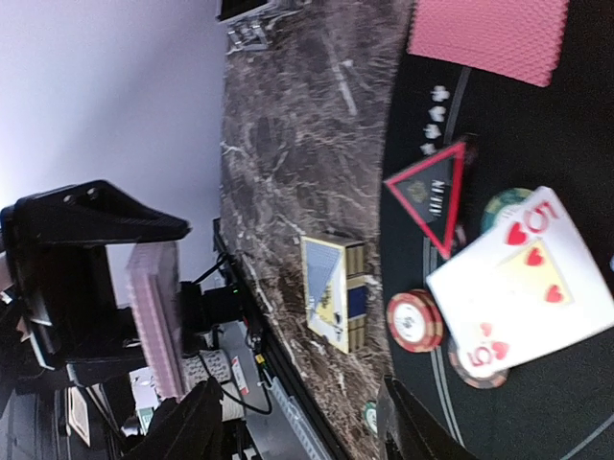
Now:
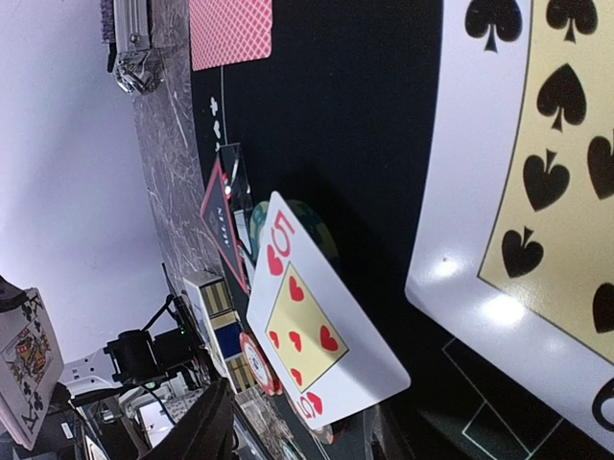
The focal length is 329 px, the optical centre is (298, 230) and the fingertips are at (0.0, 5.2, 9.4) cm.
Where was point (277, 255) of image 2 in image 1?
[524, 230]
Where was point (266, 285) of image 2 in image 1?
[490, 250]
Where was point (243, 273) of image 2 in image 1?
[449, 239]
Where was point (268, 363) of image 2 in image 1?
[438, 320]
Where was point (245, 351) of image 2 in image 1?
[395, 310]
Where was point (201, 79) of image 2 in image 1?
[425, 64]
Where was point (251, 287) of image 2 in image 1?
[461, 250]
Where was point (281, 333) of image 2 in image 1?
[485, 291]
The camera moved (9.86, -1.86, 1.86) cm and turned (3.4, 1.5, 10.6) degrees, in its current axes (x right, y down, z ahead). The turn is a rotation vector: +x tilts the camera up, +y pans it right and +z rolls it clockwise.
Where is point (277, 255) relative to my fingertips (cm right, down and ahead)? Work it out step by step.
In image 1: (524, 230)
Lens distortion: too large to triangulate
Depth by eye ~ 10.2 cm
Right of the camera = (x - centre x) * depth / focal length = (277 - 298) * 10.2 / 329 = -0.7 cm
Down from the camera = (y - centre y) * depth / focal length = (255 - 230) * 10.2 / 329 = 0.8 cm
Offset = (right, down, depth) - fingertips = (-0.7, 0.8, 10.2) - (0.0, 5.2, 9.4) = (-0.7, -4.4, 0.8) cm
Is that point where the fingertips would close? no
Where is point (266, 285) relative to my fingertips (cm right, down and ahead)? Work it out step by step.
In image 1: (490, 250)
Lens distortion: too large to triangulate
Depth by eye ~ 11.7 cm
Right of the camera = (x - centre x) * depth / focal length = (266 - 298) * 11.7 / 329 = -1.1 cm
Down from the camera = (y - centre y) * depth / focal length = (285 - 230) * 11.7 / 329 = 2.0 cm
Offset = (right, down, depth) - fingertips = (-1.1, 2.0, 11.7) - (0.0, 5.2, 9.4) = (-1.1, -3.2, 2.3) cm
Is that point where the fingertips would close? no
